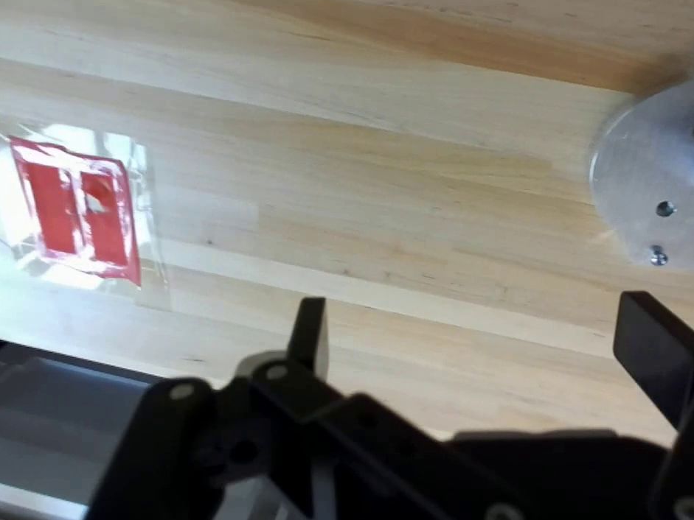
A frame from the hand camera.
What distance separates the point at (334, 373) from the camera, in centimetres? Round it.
66
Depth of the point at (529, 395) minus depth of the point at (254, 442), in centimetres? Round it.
49
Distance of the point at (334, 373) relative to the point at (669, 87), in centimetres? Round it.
46
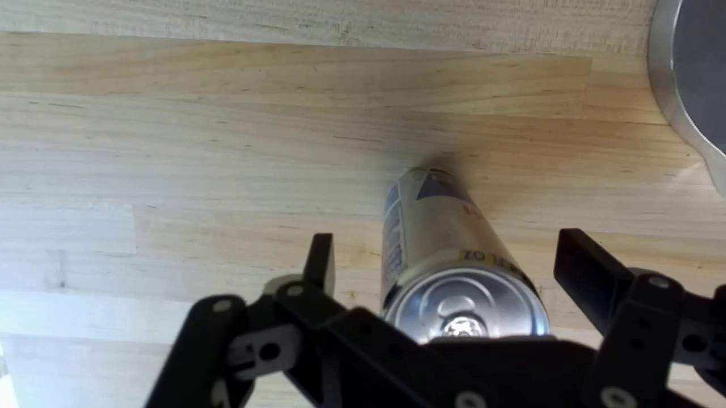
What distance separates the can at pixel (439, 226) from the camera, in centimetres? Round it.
16
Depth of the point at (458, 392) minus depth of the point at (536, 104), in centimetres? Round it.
-17
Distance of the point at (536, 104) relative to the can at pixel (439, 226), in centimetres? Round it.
12
